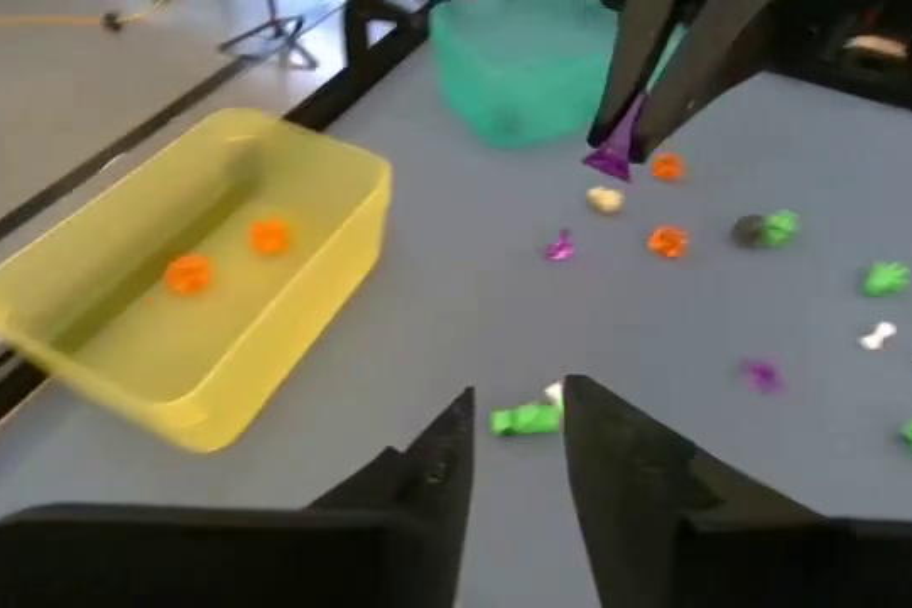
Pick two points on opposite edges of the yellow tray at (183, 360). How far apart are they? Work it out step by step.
Actual size ~ 13.5 cm
Edge pixels: (111, 187), (311, 343)
Size in pixels = sqrt((311 - 111)**2 + (343 - 187)**2) = 254 px
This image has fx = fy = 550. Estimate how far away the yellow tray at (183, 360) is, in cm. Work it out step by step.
Distance = focal length * actual size / size in pixels = 550 * 13.5 / 254 = 29.2 cm
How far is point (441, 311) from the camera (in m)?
0.340
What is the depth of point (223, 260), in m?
0.350
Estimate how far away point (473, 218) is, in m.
0.393
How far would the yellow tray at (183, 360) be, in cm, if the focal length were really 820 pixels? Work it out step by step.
Distance = focal length * actual size / size in pixels = 820 * 13.5 / 254 = 43.6 cm
